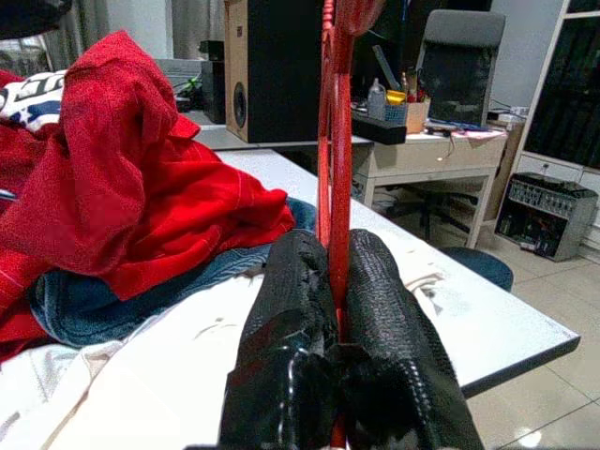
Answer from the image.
Q1. Tell me the distance from the viewpoint to the surface at column 503, row 320. (Unit: m)
A1. approximately 0.334 m

Q2. Is the surface at column 28, row 207 at a shallower depth than the surface at column 86, row 330? Reply YES or NO.
A2. YES

Q3. the surface at column 288, row 207 vs the surface at column 127, row 373, which is further away
A3. the surface at column 288, row 207

Q4. Give me the range from the camera to the surface at column 338, row 273. (Unit: m)
A4. approximately 0.074 m

Q5. i need the depth for the surface at column 456, row 139
(Unit: m)
A5. approximately 1.117 m

Q6. Estimate the true distance between the surface at column 338, row 273 and the surface at column 456, row 139. (Unit: m)
A6. approximately 1.164 m

